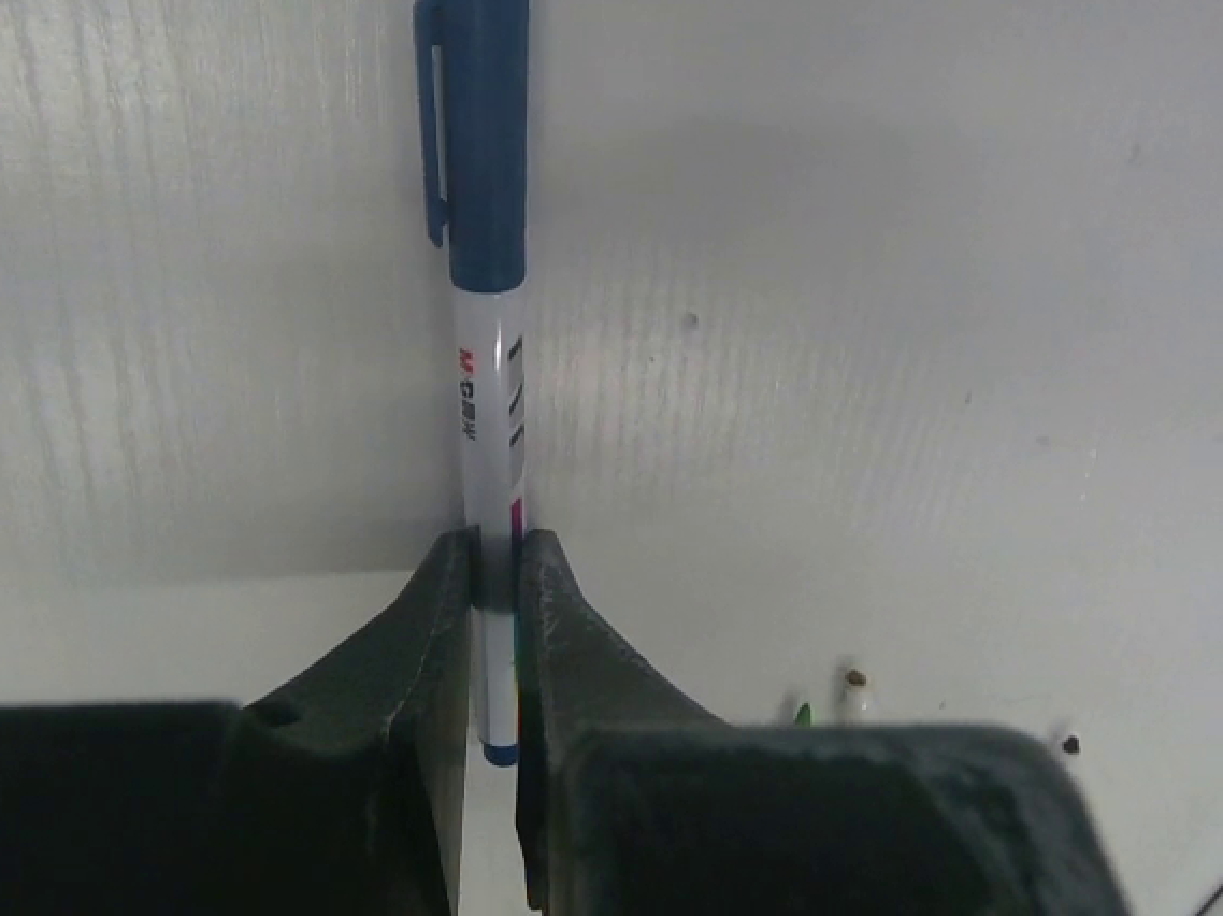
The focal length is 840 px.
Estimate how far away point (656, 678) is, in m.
0.086
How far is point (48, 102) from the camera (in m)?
0.108
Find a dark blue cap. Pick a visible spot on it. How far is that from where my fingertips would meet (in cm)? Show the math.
Where the fingertips would meet: at (499, 548), depth ~ 14.8 cm
Dark blue cap: at (476, 18), depth ~ 10.3 cm
Ahead = object depth - fingertip depth = 10.3 - 14.8 = -4.5 cm
Right of the fingertips ~ -0.1 cm
Down from the fingertips ~ -7.3 cm
Distance = sqrt(ahead**2 + right**2 + down**2) = sqrt((-4.5)**2 + (-0.1)**2 + (-7.3)**2) = 8.6 cm
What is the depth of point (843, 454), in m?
0.158
